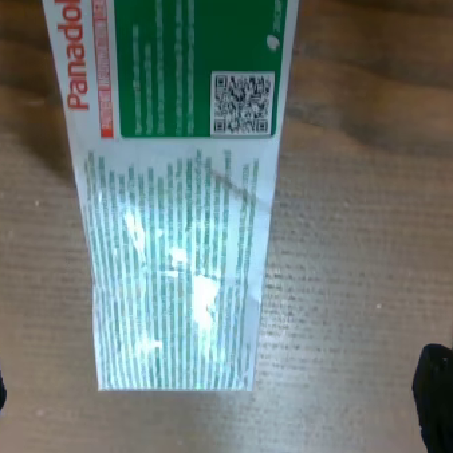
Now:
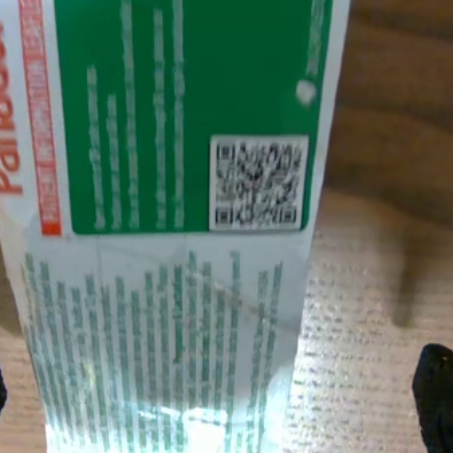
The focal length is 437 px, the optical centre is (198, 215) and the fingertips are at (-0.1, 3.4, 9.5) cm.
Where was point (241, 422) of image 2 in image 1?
[231, 279]
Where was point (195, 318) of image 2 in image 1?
[200, 197]
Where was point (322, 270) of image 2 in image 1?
[294, 185]
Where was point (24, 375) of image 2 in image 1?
[66, 269]
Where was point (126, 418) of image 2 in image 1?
[152, 272]
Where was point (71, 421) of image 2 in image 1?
[114, 275]
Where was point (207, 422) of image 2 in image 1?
[207, 277]
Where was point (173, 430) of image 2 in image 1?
[184, 282]
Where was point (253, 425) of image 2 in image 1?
[240, 282]
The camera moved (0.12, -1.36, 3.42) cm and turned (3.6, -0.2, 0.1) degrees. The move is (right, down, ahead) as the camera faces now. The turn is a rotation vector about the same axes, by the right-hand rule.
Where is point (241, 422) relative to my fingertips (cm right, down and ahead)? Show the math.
In image 1: (231, 279)
Lens distortion: small
Corrected for the turn = (231, 279) rotated by (-3.6, 0.2, -0.1) degrees = (233, 307)
Disparity in y = 307 - 422 = -115 px
Pixels from centre = 307 - 215 = 92 px
Depth = (focal length * move down - pixels from centre * move ahead) / disparity = (437 * (-1.36) - 92 * 3.42) / (-115) = (-594.32 - 314.64) / (-115) = -908.96 / (-115) = 7.9 cm
Right of the camera = (x - centre x) * depth / focal length = (241 - 198) * 7.9 / 437 = 0.8 cm
Down from the camera = (y - centre y) * depth / focal length = (422 - 215) * 7.9 / 437 = 3.7 cm
From the fingertips = (right, down, depth) - fingertips = (0.8, 3.7, 7.9) - (-0.1, 3.4, 9.5) = (0.9, 0.3, -1.6) cm
Between the fingers? yes
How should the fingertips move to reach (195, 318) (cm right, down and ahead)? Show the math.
In image 1: (200, 197)
Lens distortion: small
Corrected for the turn = (200, 197) rotated by (-3.6, 0.2, -0.1) degrees = (202, 224)
Disparity in y = 224 - 318 = -94 px
Pixels from centre = 224 - 215 = 9 px
Depth = (focal length * move down - pixels from centre * move ahead) / disparity = (437 * (-1.36) - 9 * 3.42) / (-94) = (-594.32 - 30.78) / (-94) = -625.1 / (-94) = 6.7 cm
Right of the camera = (x - centre x) * depth / focal length = (195 - 198) * 6.7 / 437 = 0.0 cm
Down from the camera = (y - centre y) * depth / focal length = (318 - 215) * 6.7 / 437 = 1.6 cm
From the fingertips = (right, down, depth) - fingertips = (0.0, 1.6, 6.7) - (-0.1, 3.4, 9.5) = (0.1, -1.8, -2.8) cm
Between the fingers? no
